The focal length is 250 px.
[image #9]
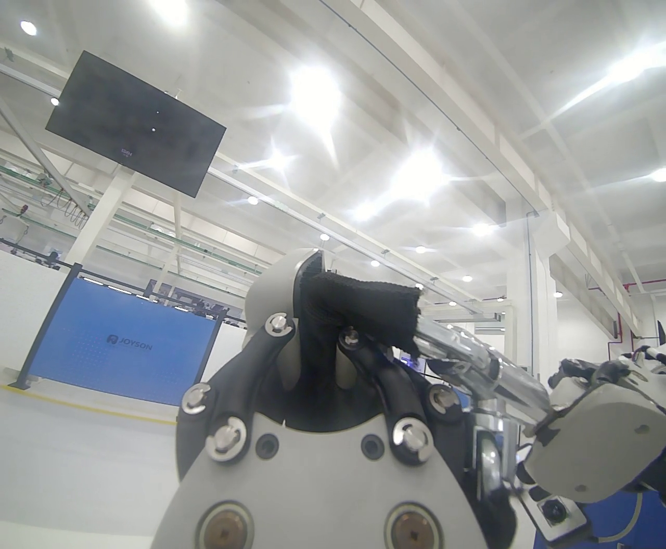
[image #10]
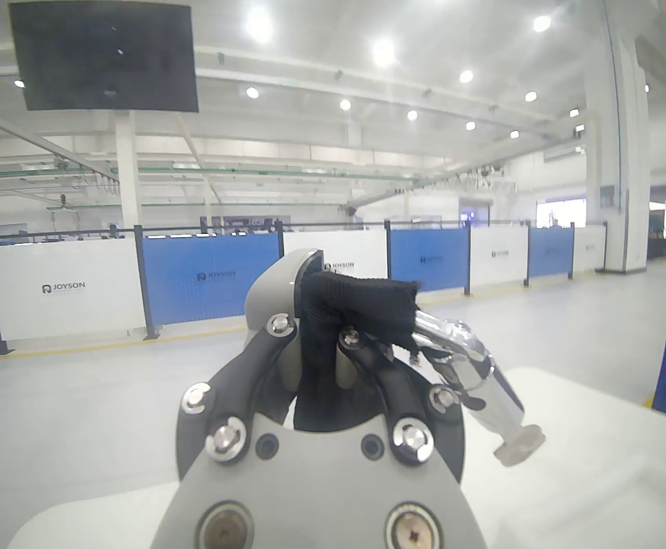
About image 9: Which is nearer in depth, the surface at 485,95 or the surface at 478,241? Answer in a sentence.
The surface at 485,95 is the nearer one.

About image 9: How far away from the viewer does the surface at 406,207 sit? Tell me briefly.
Maybe 7.17 m.

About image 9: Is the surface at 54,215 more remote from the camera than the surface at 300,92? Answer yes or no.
Yes.

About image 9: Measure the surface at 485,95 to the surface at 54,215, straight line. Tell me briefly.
About 11.76 m.

